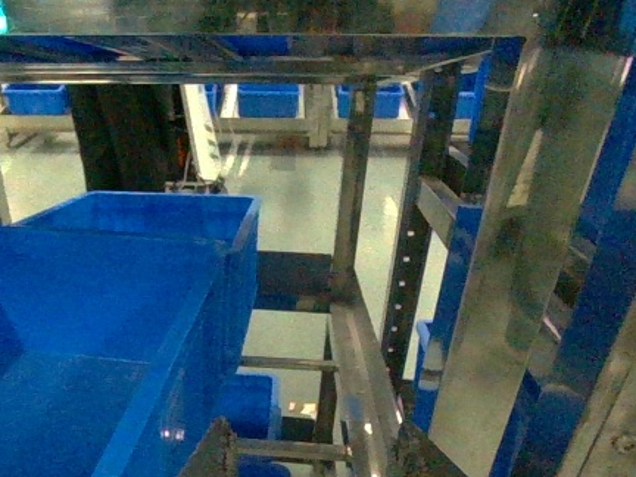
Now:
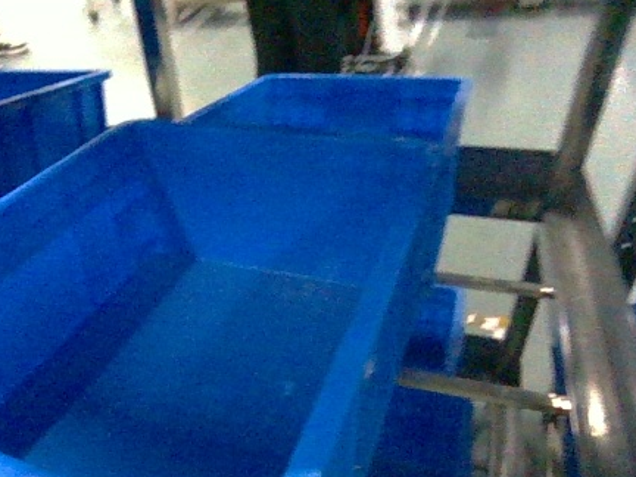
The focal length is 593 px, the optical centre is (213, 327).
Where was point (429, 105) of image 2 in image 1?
[228, 217]
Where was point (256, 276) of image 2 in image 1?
[81, 362]
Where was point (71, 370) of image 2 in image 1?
out of view
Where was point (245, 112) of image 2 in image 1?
[69, 222]
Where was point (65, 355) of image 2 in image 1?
out of view
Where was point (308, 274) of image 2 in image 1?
[129, 358]
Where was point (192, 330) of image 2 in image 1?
[19, 414]
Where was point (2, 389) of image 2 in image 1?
out of view
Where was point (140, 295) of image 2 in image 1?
out of view
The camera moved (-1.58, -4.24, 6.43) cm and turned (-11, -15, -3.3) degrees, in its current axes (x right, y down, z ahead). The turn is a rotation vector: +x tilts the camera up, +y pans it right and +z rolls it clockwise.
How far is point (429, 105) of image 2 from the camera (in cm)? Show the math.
In image 1: (228, 217)
Lens distortion: small
With the camera's turn undone = (228, 217) rotated by (11, 15, 3.3) degrees = (405, 91)
Shift in x = 405 − 429 = -24 px
Pixels from centre = 405 − 213 = 192 px
Depth = (focal length × move right − pixels from centre × move ahead) / shift = (593 × (-1.58) − 192 × 6.43) / (-24) = (-936.94 − 1234.56) / (-24) = -2171.5 / (-24) = 90.5 cm
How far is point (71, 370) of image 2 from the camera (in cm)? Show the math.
In image 1: out of view, so can't triangulate
Depth by eye ≈ 56.5 cm
